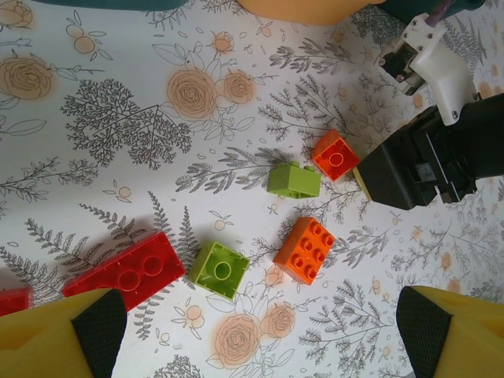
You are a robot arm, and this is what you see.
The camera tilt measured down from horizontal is 61 degrees.
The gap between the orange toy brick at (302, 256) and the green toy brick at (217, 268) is 3.4 cm.
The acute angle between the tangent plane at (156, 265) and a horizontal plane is 8 degrees.
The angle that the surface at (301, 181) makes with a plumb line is 89 degrees.
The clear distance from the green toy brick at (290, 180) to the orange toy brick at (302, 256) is 1.7 cm.
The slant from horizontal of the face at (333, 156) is 42 degrees.
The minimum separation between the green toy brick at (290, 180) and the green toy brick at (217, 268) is 5.8 cm.
